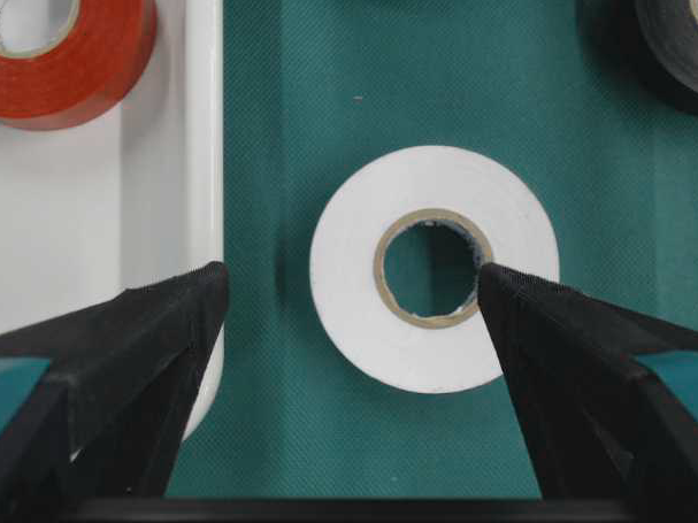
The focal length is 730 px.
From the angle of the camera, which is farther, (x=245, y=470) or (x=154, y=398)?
(x=245, y=470)

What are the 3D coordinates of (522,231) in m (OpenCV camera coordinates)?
(0.052, -0.009, 0.221)

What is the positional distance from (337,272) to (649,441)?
137mm

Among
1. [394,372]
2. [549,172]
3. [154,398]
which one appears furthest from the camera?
[549,172]

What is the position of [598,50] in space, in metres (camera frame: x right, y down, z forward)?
(0.082, -0.070, 0.242)

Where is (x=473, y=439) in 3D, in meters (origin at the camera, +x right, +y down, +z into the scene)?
(0.040, 0.057, 0.235)

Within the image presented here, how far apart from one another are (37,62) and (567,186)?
17.2 cm

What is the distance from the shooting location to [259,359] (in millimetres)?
236

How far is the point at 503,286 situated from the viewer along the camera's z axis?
149 millimetres

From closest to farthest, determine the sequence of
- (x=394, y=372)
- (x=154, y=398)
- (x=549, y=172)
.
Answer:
(x=154, y=398) → (x=394, y=372) → (x=549, y=172)

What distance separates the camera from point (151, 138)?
0.240m

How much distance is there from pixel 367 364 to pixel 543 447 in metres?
0.093

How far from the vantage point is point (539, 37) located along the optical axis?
24.2cm

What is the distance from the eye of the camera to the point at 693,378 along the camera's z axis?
0.094 m

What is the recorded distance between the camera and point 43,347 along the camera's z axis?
0.346 feet

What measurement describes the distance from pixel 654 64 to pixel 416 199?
8.5 centimetres

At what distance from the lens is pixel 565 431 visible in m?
0.130

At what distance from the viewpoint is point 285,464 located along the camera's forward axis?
234 millimetres

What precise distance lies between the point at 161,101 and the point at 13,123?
4.7 centimetres

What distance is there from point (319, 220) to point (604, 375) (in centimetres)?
14.6

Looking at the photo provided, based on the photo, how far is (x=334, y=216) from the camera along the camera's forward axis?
22.1 centimetres

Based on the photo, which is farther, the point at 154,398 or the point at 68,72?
the point at 68,72
